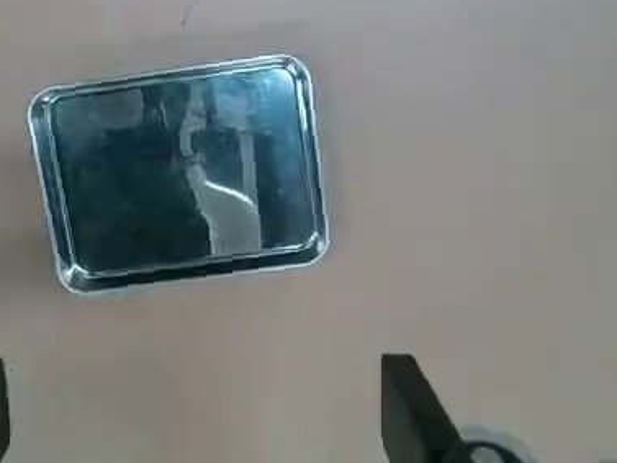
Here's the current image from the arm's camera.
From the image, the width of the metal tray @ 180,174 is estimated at 27 cm.
